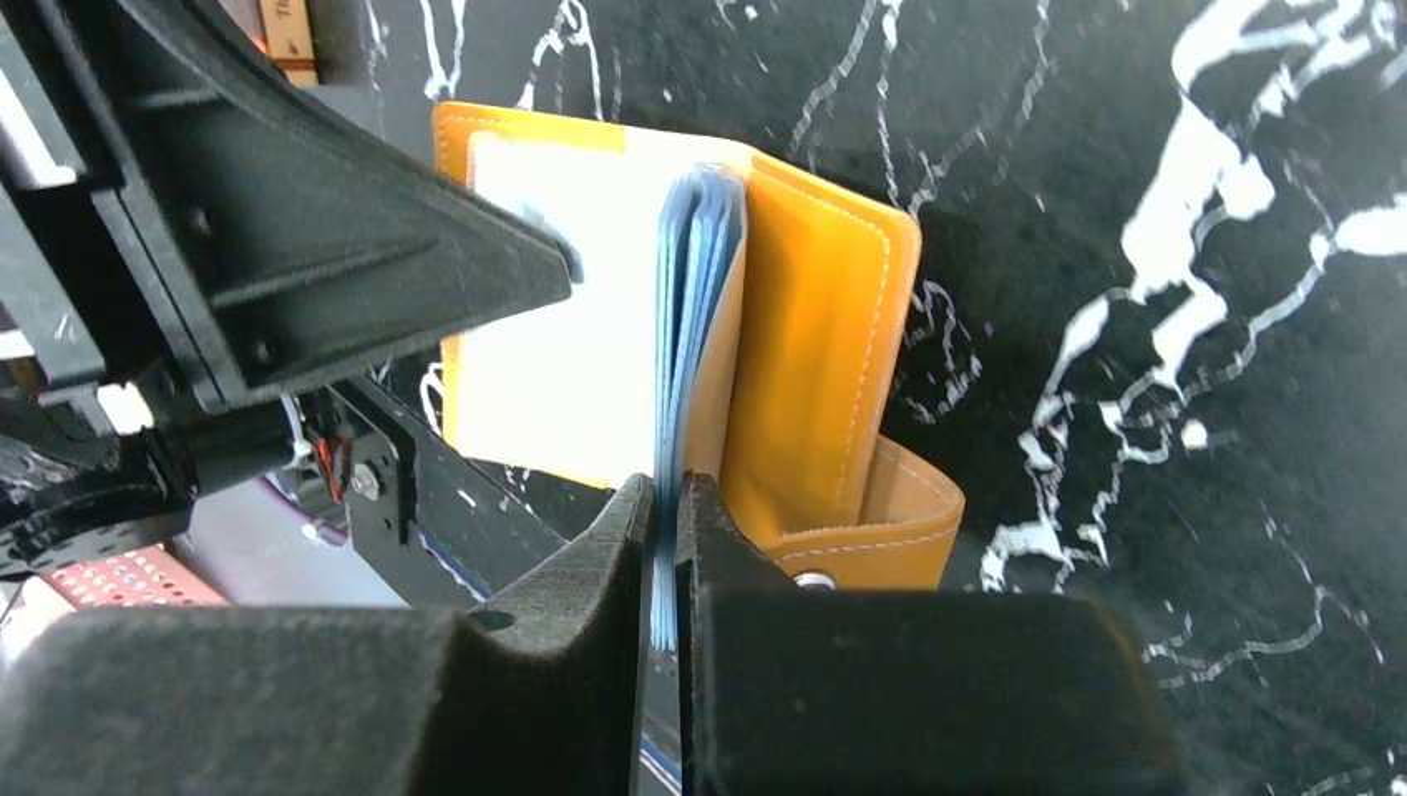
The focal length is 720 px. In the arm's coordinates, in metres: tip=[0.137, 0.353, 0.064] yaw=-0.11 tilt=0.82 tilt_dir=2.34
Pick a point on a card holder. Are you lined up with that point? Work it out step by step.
Card holder: pixel (842, 504)
Spot straight below the gripper: (737, 449)
Gap right in the image ≈ 0.028 m
Gap up in the image ≈ -0.004 m
Image right, in the arm's axes = (cos(yaw), sin(yaw)) = (cos(-0.11), sin(-0.11)) = (0.994, -0.110)
Image up, in the arm's axes = (-sin(yaw), cos(yaw)) = (0.110, 0.994)
Move = gap right * image right + gap up * image up = 0.028 * (0.994, -0.110) + (-0.004) * (0.110, 0.994) = (0.027, -0.007) m
Target = tip + move = (0.137, 0.353) + (0.027, -0.007) = (0.164, 0.346) m
Distance to move = sqrt(0.027^2 + (-0.007)^2) = 0.028 m
Lined up (within 0.02 m)? 0.028 >= 0.02, so no
